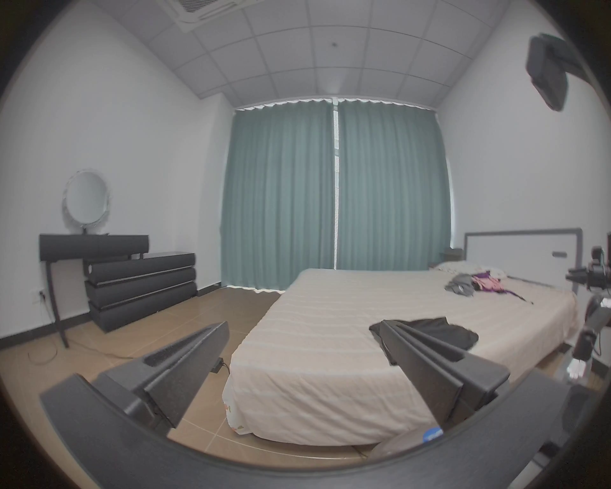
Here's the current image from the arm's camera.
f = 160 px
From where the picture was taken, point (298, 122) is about 2.1 m away.
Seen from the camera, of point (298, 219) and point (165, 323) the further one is point (298, 219).
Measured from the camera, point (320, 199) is 2.1 m away.
